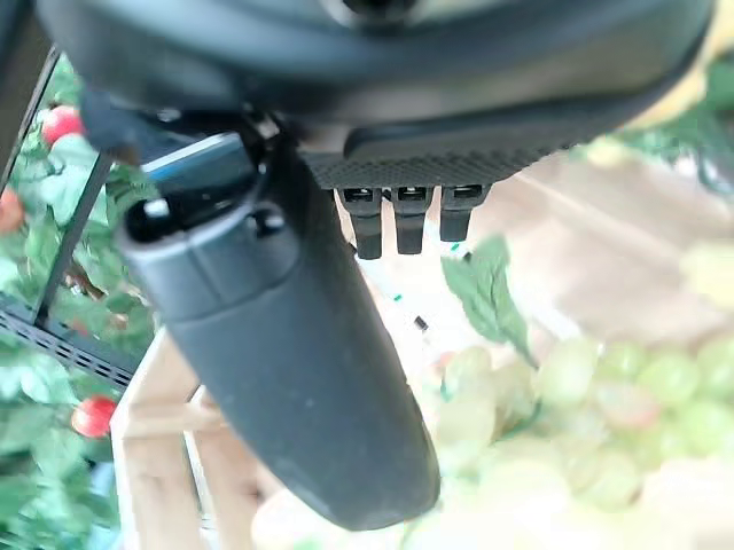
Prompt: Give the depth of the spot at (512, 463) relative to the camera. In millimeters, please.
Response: 146 mm

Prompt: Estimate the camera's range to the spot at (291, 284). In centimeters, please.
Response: 6.1 cm

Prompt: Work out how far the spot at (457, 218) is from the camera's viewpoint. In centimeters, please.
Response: 15.1 cm

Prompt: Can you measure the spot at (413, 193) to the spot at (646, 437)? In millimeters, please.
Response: 160 mm

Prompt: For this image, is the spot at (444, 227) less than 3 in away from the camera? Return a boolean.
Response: false

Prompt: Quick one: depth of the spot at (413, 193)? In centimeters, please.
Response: 13.8 cm

